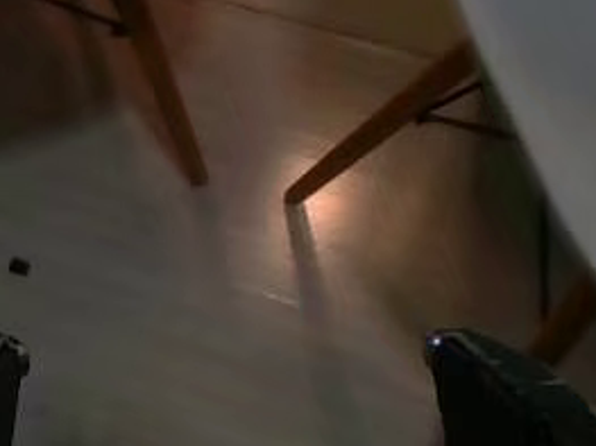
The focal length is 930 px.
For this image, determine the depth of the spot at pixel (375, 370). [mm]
~898 mm
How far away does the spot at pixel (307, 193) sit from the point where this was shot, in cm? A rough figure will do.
~96 cm
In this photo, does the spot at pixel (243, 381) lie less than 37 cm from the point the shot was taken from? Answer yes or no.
no
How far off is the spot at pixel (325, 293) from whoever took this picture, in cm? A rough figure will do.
~93 cm
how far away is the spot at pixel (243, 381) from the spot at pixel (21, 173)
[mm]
~323 mm
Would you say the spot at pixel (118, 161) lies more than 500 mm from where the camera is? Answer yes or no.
yes
